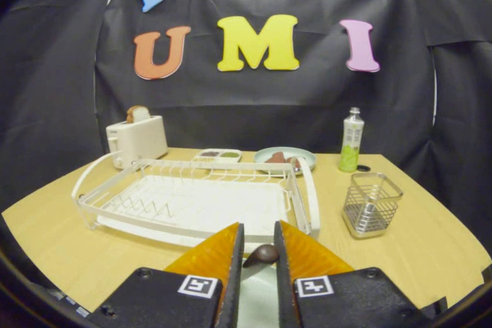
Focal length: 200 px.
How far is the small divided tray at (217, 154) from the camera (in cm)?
71.3
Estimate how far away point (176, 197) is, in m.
0.387
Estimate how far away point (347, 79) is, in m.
0.744
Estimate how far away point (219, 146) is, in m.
0.841
